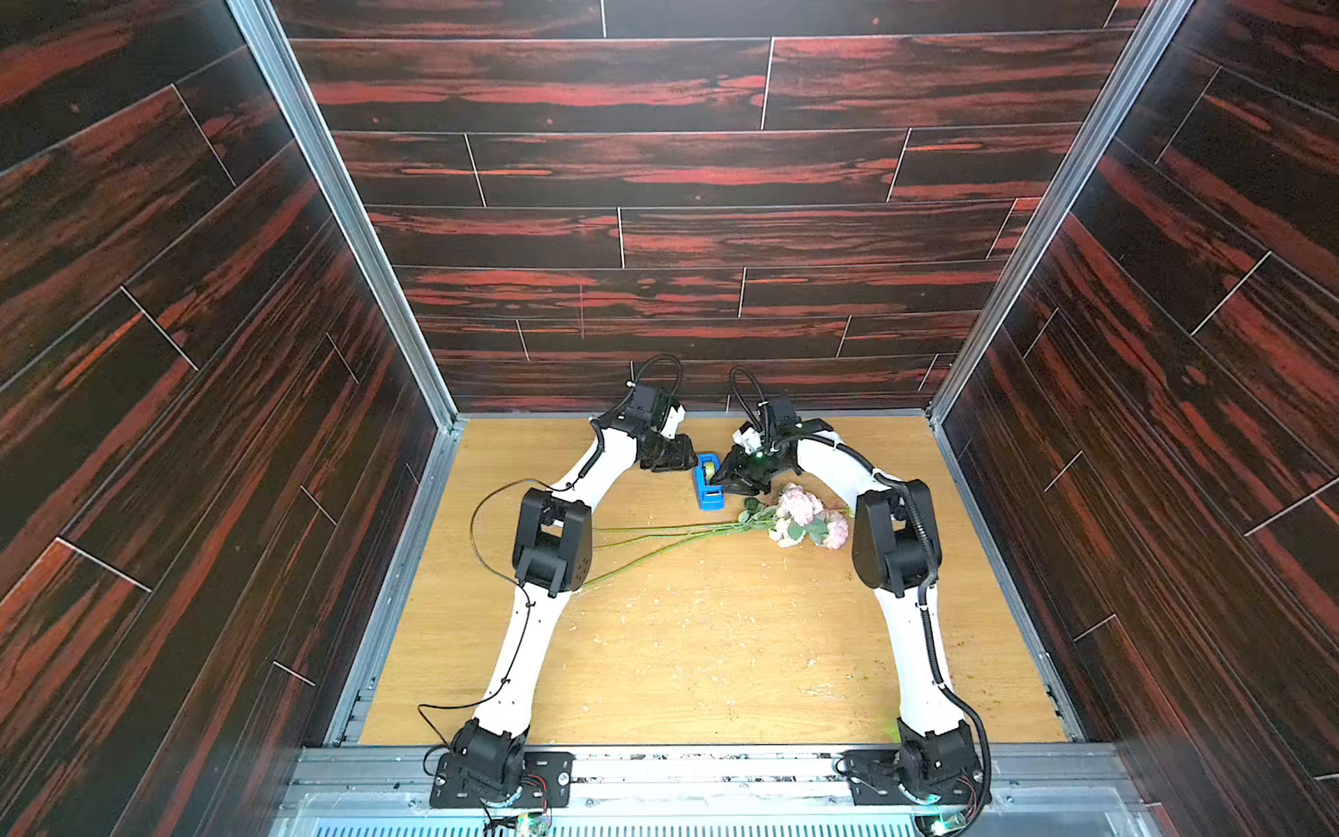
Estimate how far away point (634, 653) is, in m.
0.872
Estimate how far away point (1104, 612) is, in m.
0.775
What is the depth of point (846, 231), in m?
0.893
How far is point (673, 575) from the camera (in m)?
0.964
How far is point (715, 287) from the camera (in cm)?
96.7
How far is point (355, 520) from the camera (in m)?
0.907
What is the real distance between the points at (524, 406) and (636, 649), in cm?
65.1
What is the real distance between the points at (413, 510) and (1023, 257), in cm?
129.6
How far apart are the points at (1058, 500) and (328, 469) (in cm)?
121.2
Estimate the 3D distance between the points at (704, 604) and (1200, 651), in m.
0.665
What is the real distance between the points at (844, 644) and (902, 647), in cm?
23.9
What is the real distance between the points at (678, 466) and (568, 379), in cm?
36.9
